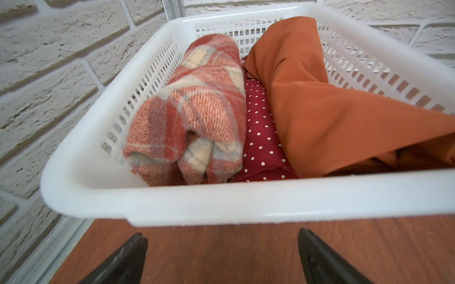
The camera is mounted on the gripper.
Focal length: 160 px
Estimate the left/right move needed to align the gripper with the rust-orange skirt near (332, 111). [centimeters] right 7.8 cm
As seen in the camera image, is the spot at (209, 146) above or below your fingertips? above
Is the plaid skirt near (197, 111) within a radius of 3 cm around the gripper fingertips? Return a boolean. false
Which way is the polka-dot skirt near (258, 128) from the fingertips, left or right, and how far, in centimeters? right 3.7 cm
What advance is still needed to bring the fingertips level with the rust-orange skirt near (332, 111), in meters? 0.050 m
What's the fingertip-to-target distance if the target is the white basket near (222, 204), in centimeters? 2.5 cm
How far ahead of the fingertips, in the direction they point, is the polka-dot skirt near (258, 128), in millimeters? 96 mm
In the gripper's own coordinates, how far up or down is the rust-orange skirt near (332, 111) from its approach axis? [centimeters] up 5.7 cm
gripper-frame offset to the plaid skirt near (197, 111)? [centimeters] left 1.9 cm, up 5.9 cm, forward 4.4 cm
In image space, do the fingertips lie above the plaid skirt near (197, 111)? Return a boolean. false
